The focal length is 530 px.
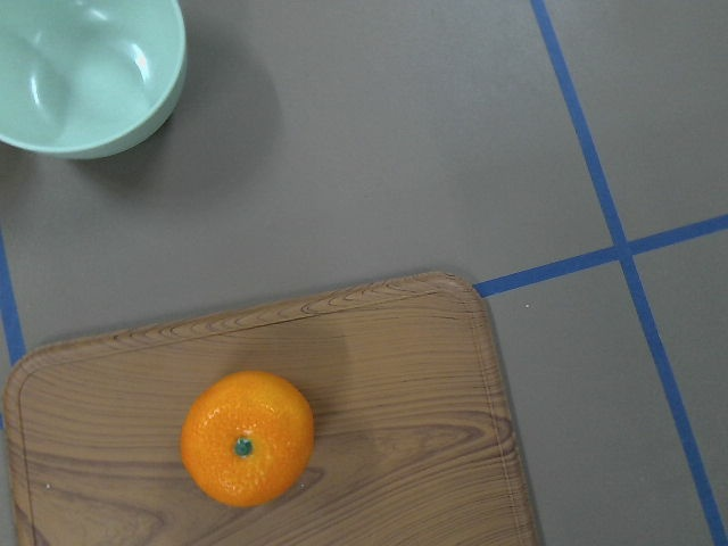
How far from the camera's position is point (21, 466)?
30.3 cm

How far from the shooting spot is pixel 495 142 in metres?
0.379

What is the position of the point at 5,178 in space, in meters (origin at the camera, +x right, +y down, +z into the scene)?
(-0.231, -0.063, 0.338)

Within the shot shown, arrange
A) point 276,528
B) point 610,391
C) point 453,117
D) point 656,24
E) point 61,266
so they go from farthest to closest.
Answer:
point 656,24 → point 453,117 → point 610,391 → point 61,266 → point 276,528

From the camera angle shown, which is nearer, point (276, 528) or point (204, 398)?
point (204, 398)

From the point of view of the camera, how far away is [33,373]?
311 millimetres

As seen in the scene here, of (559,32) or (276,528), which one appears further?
(559,32)

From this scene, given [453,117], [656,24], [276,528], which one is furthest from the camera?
[656,24]

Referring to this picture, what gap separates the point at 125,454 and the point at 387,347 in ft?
0.546

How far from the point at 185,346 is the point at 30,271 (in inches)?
4.34

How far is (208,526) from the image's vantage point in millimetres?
308

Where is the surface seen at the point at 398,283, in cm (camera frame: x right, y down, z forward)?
(2.2, 0.5, 34.5)

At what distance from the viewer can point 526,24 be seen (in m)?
0.400

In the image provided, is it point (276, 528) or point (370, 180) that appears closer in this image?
point (276, 528)

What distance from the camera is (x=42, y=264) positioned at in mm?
331

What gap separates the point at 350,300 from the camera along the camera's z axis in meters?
0.338

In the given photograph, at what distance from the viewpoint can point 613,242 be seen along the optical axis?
1.227ft

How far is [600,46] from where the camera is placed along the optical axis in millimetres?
402

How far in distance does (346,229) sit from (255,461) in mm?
160

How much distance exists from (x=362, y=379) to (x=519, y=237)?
0.483 feet

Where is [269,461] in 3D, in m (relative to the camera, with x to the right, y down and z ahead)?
(-0.048, 0.093, 0.265)

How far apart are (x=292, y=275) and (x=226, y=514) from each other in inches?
5.84

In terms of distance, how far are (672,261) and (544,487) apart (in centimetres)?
18.4
